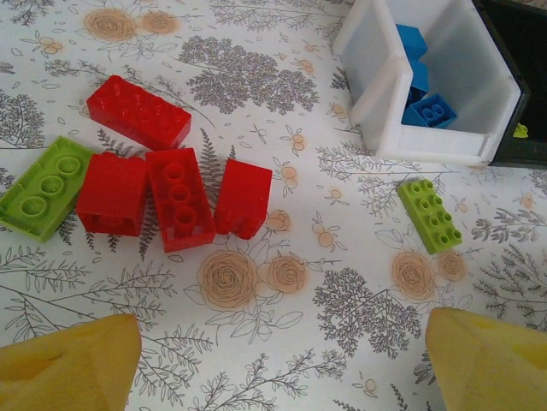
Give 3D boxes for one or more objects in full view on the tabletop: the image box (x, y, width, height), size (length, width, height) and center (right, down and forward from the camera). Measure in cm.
red toy brick: [76, 152, 72, 84]; [3.9, 3.4, 3.2]; [-9.6, -0.5, 20.6] cm
red toy brick: [215, 159, 58, 81]; [4.4, 3.1, 3.2]; [-2.3, 0.0, 22.8] cm
red toy brick: [87, 75, 104, 76]; [6.5, 3.2, 2.3]; [-9.4, -6.1, 24.0] cm

